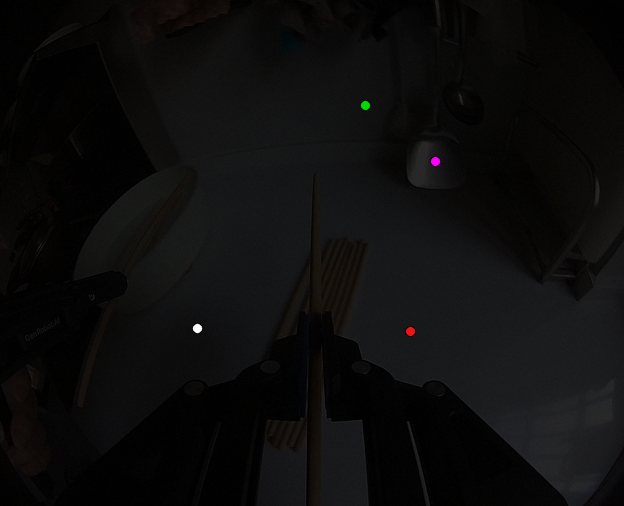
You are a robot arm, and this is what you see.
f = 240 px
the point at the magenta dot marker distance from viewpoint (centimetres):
28.6
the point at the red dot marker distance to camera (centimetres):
21.3
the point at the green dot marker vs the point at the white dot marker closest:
point at the white dot marker
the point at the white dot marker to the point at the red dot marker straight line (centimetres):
23.4
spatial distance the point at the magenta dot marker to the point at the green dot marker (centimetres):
14.8
